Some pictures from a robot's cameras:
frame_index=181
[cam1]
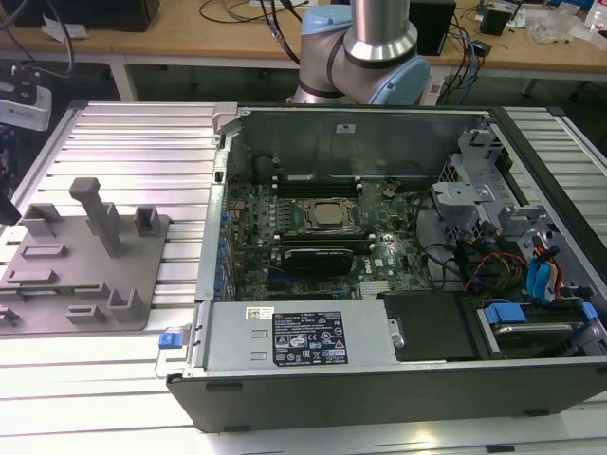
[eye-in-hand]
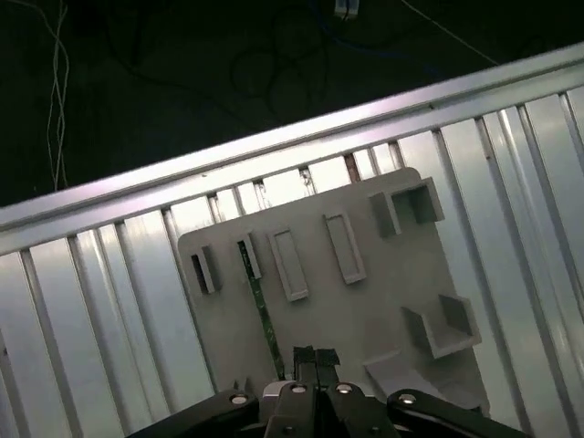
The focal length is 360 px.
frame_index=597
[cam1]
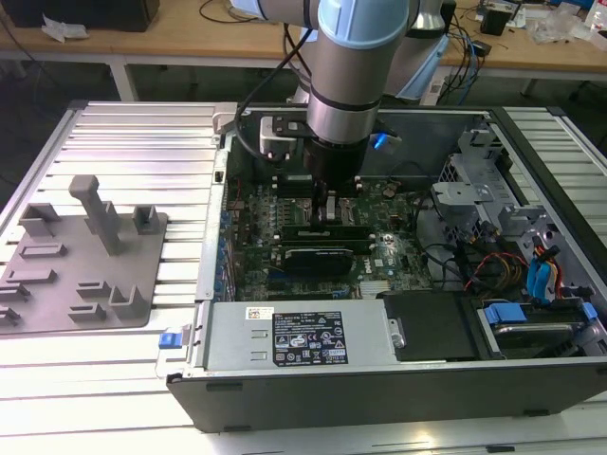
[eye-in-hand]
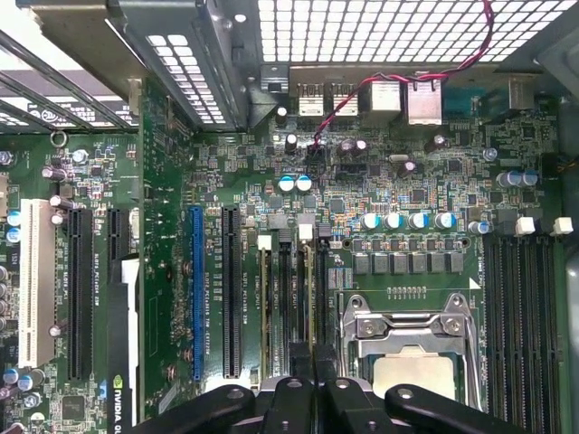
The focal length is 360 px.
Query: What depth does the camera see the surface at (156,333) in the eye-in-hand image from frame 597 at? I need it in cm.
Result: 13.6 centimeters
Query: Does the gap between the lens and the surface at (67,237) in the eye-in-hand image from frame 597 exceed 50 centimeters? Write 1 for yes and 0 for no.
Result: 0
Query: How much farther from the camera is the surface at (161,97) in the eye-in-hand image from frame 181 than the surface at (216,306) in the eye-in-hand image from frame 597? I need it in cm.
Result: 92.9 centimeters
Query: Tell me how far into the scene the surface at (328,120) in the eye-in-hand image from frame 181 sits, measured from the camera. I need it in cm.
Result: 30.5 centimeters
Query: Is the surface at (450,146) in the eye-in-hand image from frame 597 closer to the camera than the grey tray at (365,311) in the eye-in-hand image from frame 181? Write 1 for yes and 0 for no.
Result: 1
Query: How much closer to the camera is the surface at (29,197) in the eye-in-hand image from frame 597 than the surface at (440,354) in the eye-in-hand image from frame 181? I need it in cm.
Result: 6.1 centimeters
